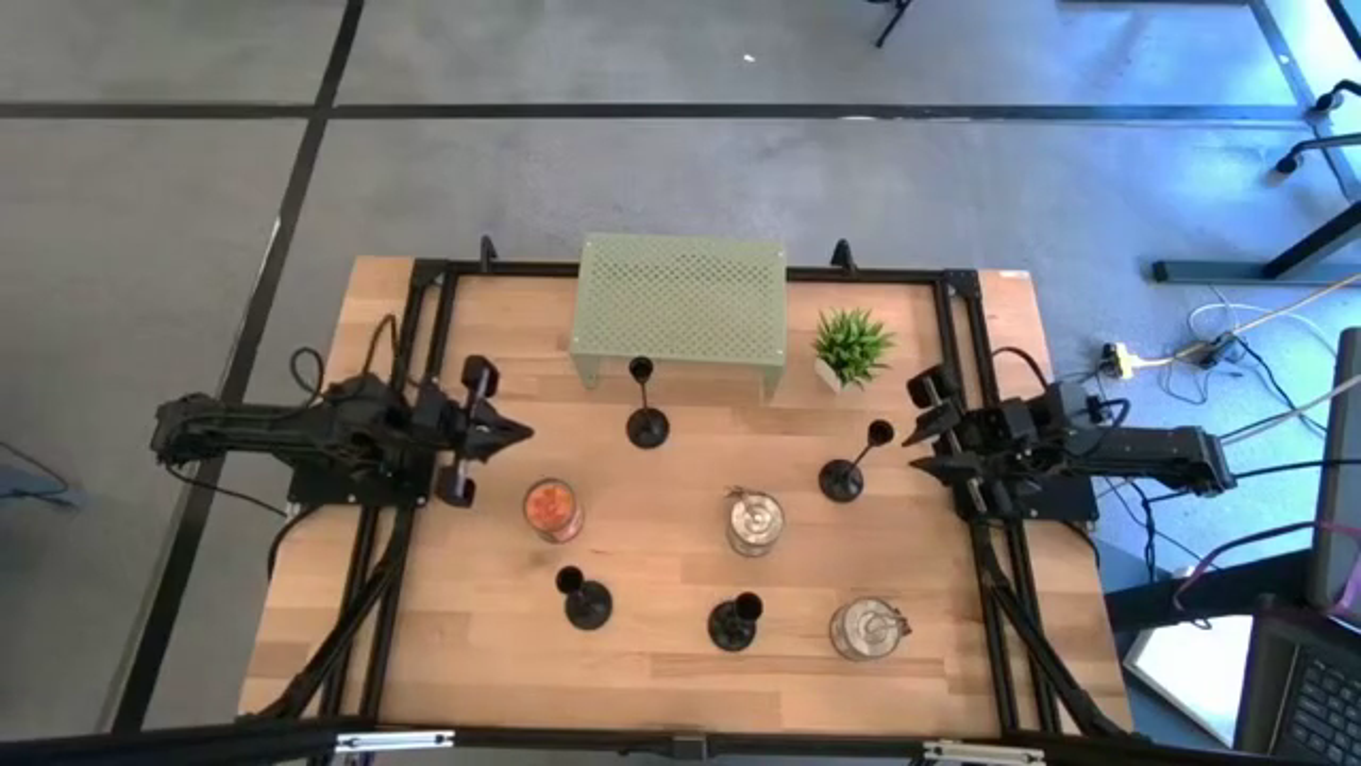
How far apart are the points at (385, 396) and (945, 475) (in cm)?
67.1
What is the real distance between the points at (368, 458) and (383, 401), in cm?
15.3
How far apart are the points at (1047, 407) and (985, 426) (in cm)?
7.2
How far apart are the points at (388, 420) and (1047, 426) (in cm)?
78.0
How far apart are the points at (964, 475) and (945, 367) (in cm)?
13.0
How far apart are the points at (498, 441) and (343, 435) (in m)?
0.200
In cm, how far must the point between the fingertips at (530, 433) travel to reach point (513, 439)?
2.2
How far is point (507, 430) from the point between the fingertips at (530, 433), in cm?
2.8
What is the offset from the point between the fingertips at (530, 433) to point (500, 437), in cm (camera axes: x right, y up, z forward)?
-3.5, -0.5, -0.8
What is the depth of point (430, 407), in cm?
78.7
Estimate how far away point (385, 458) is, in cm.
91.9
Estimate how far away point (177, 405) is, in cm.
90.3
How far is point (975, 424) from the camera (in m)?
0.800
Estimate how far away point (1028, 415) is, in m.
0.754
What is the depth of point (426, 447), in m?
0.851
